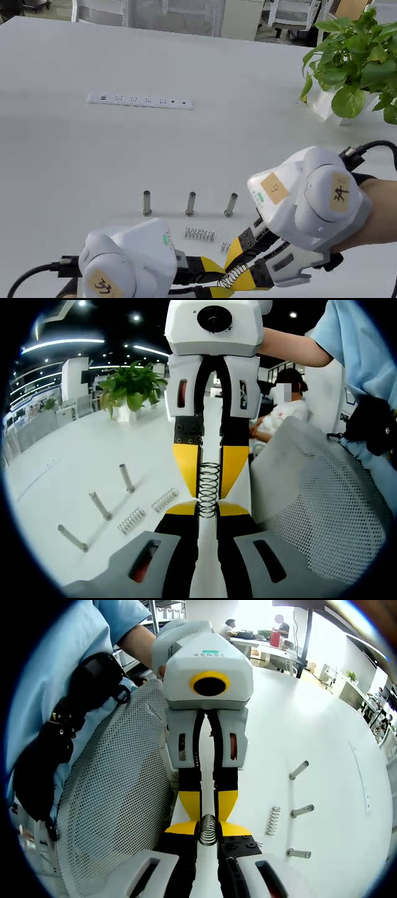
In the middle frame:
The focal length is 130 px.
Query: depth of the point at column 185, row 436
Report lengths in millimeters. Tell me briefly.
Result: The point at column 185, row 436 sits 108 mm from the camera.
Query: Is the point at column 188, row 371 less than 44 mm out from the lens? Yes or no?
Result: no
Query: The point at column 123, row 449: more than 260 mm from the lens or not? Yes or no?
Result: yes
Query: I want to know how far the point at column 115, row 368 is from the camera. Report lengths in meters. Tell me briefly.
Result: The z-distance from the camera to the point at column 115, row 368 is 4.033 m.
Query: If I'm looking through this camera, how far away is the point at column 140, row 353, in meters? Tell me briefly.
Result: The distance between the lens and the point at column 140, row 353 is 4.066 m.
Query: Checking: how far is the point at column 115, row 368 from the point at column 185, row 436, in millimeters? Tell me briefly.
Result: The point at column 115, row 368 and the point at column 185, row 436 are 6421 mm apart.
